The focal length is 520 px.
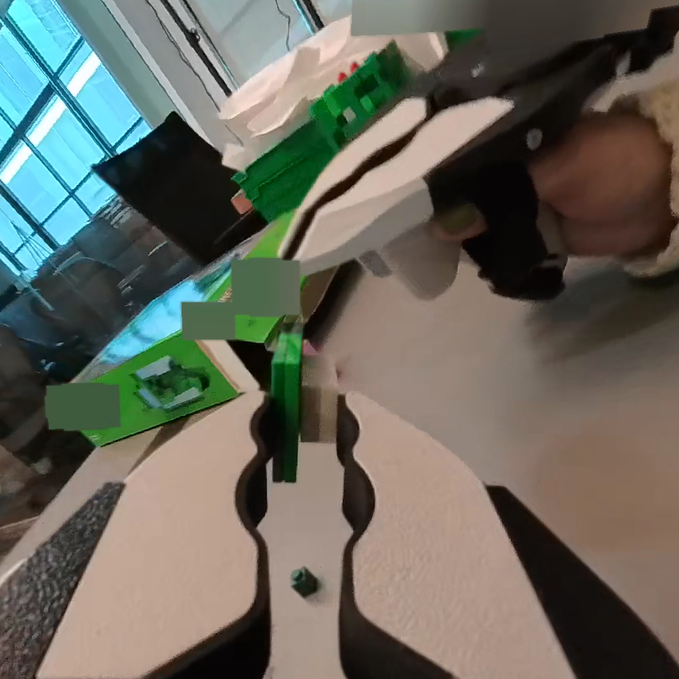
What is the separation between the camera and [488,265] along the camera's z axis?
0.733 ft

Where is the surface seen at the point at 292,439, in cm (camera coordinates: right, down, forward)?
(-1.2, 2.6, 12.6)

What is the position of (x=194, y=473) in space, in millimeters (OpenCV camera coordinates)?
(-28, 26, 92)

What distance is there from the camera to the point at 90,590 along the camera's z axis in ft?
0.22

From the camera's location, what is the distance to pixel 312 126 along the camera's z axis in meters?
0.64

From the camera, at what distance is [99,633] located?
0.06m

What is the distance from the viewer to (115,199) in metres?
4.37

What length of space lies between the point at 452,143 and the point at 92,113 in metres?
5.39

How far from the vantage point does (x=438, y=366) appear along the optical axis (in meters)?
0.31

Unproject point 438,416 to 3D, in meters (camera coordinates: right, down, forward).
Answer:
(0.051, 0.043, 0.272)

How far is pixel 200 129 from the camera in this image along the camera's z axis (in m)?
4.34

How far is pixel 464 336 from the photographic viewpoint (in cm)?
32.4

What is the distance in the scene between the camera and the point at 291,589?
22.2 centimetres
